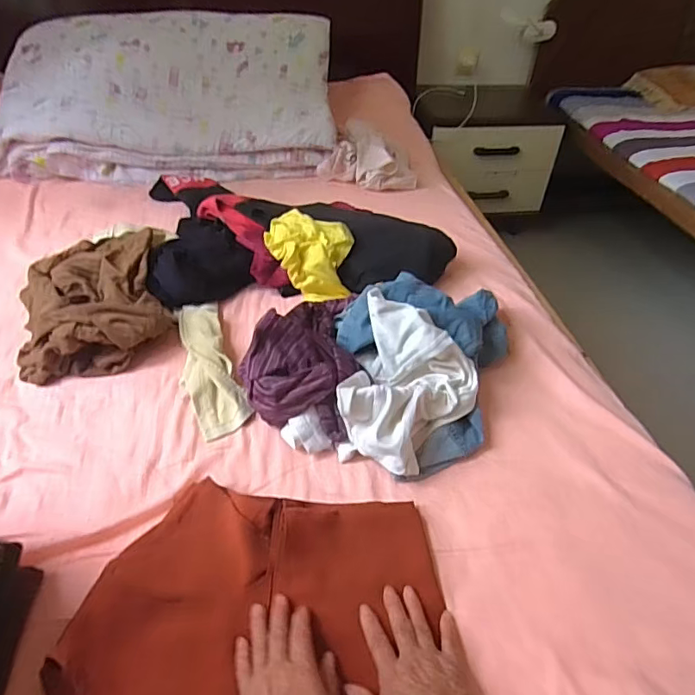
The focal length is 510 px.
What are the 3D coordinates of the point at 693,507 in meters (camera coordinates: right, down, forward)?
(0.446, 0.206, 0.663)

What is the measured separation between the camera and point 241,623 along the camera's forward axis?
1.756 feet

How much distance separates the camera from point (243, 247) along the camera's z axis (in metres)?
1.01

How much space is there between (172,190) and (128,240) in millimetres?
336

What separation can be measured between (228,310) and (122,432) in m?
0.30

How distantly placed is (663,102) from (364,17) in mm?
1365

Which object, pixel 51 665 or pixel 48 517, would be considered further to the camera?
pixel 48 517

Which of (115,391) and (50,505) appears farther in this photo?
(115,391)

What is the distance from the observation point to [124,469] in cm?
68.5

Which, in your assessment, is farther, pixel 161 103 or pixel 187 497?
pixel 161 103

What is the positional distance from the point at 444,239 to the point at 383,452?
0.56 m

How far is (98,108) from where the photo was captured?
52.68 inches

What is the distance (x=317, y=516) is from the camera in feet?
1.98

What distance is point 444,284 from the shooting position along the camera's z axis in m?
1.07

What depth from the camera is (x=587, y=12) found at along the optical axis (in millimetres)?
2166

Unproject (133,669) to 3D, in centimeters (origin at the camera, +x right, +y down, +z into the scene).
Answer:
(-20.6, 30.9, 49.4)

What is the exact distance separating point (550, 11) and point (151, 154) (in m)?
1.82

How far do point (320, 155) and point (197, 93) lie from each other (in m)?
0.46

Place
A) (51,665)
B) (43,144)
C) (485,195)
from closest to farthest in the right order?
1. (51,665)
2. (43,144)
3. (485,195)

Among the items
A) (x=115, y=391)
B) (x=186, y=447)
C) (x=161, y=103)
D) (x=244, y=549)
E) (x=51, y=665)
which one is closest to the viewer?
(x=51, y=665)

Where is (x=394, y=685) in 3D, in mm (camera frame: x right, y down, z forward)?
(43, 312, 475)

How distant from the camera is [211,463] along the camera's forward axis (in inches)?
27.29

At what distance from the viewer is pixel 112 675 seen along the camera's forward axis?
1.602 ft
